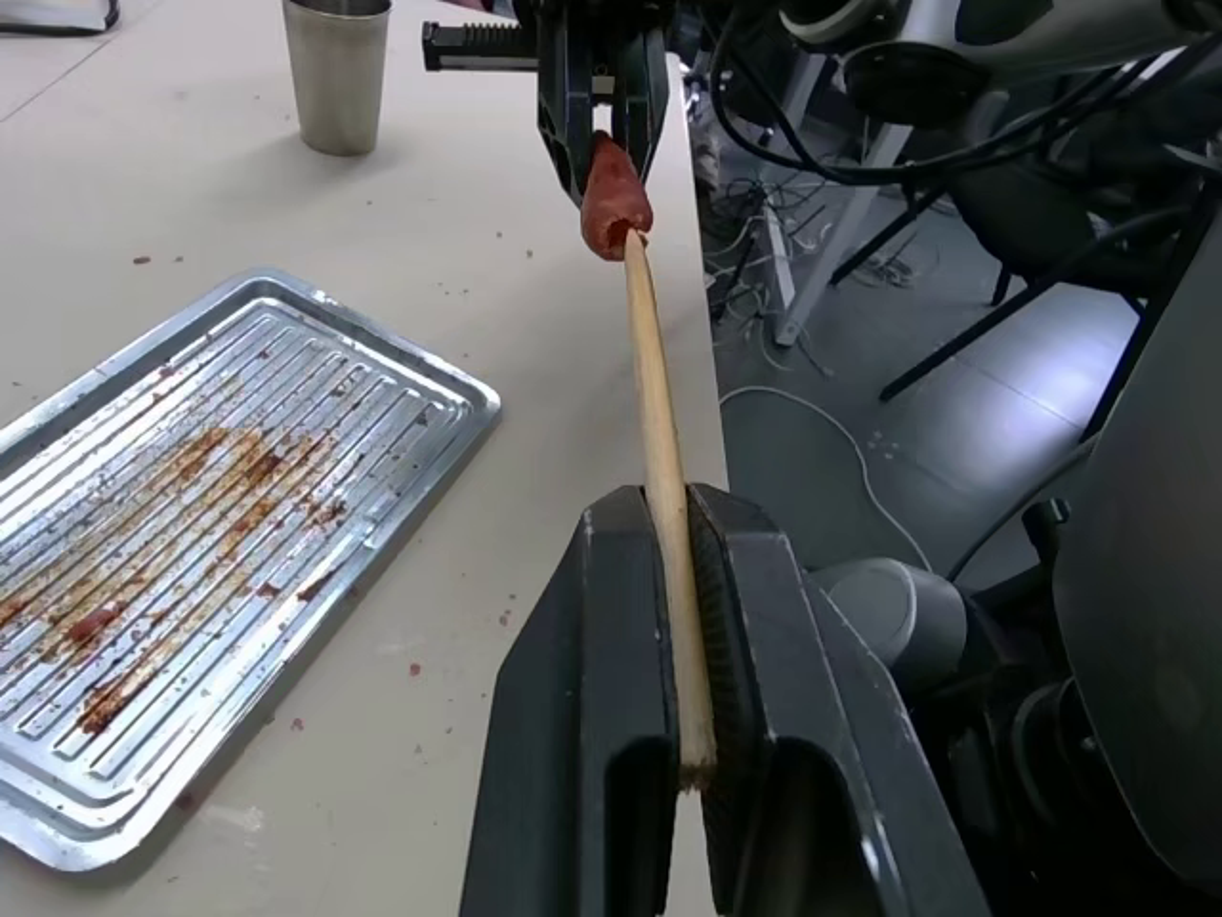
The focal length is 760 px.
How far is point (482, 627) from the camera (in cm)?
26.3
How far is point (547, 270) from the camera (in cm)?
41.4
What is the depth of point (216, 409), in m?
0.295
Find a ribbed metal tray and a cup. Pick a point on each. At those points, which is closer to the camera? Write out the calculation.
Ribbed metal tray: at (205, 495), depth ≈ 27.0 cm
Cup: at (337, 37), depth ≈ 40.5 cm
Compare the depths: 27.0 < 40.5
Closer to the camera: ribbed metal tray
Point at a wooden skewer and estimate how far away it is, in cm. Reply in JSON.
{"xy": [663, 467], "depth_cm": 9.9}
